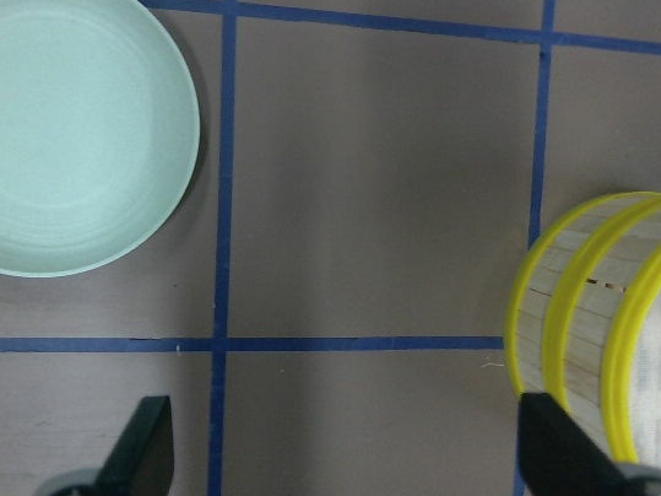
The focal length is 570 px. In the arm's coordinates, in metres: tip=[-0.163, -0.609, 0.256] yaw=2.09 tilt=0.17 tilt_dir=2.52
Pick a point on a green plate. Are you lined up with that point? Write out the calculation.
Green plate: pixel (50, 108)
Spot straight below the gripper: (261, 270)
Error right in the image ≈ -0.142 m
Error up in the image ≈ 0.116 m
Image right, in the arm's axes = (cos(yaw), sin(yaw)) = (cos(2.09), sin(2.09)) = (-0.496, 0.868)
Image up, in the arm's axes = (-sin(yaw), cos(yaw)) = (-0.868, -0.496)
Move = error right · image right + error up · image up = -0.142 · (-0.496, 0.868) + 0.116 · (-0.868, -0.496) = (-0.030, -0.181) m
Target = tip + move = (-0.163, -0.609) + (-0.030, -0.181) = (-0.193, -0.790) m
Length of the move = √((-0.030)² + (-0.181)²) = 0.183 m
Lined up (within 0.02 m)? 0.183 ≥ 0.02, so no
